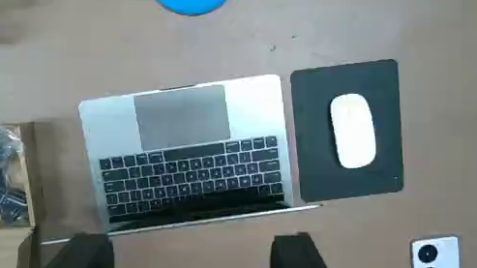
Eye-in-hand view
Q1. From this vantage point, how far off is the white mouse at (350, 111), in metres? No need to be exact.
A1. 0.55 m, roughly.

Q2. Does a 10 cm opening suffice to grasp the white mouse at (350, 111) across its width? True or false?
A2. True.

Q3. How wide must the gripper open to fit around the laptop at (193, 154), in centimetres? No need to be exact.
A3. About 21 cm.

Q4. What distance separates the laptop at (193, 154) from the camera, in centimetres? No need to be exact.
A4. Approximately 58 cm.

